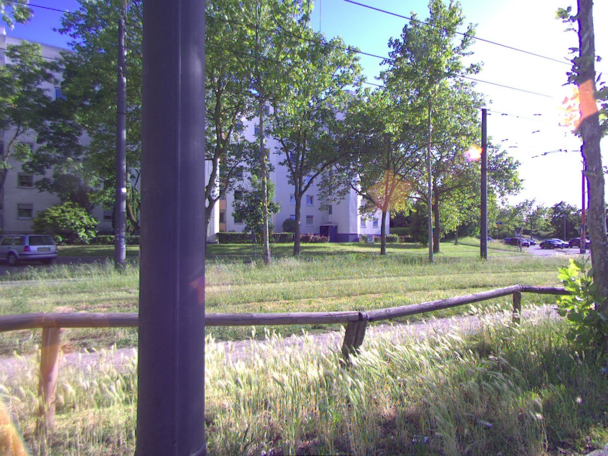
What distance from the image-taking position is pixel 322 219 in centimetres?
5427

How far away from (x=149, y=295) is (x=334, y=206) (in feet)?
151

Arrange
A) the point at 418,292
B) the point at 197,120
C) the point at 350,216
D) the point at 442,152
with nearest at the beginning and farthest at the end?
the point at 197,120, the point at 418,292, the point at 442,152, the point at 350,216

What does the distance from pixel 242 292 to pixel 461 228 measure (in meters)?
63.7

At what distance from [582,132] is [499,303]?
4.22 meters

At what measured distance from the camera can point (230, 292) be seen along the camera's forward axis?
8.33 m

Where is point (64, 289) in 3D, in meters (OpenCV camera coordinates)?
(-5.57, 1.39, 8.99)

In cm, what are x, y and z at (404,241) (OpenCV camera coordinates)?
(1297, 172, 4778)

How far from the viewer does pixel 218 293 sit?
8053 millimetres

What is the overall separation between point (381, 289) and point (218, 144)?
15302 millimetres

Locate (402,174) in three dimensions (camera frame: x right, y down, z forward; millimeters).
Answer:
(9544, -4955, 35733)

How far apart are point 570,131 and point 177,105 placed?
4.76 metres

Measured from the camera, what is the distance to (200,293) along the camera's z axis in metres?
7.98

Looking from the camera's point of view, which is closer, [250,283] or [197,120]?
[197,120]

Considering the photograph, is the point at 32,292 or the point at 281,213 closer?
the point at 32,292

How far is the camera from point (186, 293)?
8166mm

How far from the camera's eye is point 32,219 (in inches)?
1315

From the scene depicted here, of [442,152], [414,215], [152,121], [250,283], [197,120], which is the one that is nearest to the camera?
[152,121]

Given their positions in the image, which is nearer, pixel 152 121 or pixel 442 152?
pixel 152 121

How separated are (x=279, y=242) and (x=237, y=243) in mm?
4952

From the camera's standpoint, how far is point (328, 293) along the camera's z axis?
27.3 feet

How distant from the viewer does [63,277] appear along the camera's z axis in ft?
31.9

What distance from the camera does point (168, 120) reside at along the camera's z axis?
185 cm
